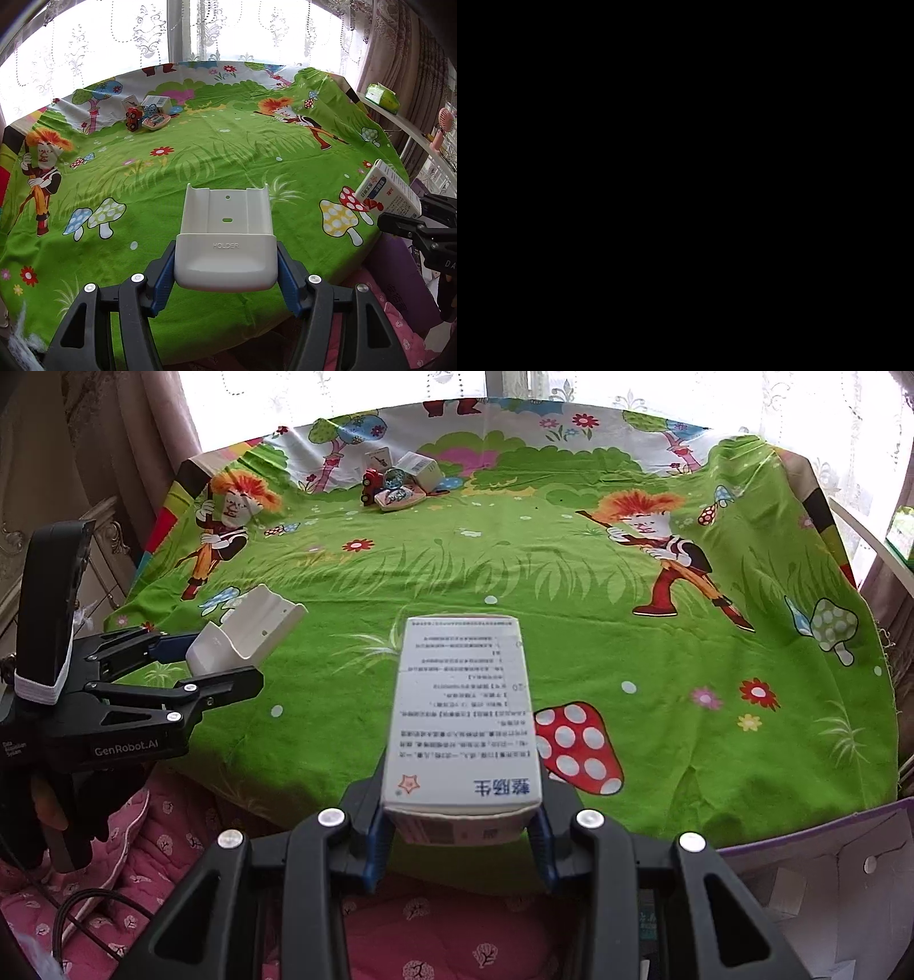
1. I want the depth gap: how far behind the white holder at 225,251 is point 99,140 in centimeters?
23 cm
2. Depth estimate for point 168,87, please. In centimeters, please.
42 cm
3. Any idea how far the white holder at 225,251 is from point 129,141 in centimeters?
32 cm
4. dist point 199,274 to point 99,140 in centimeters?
41 cm
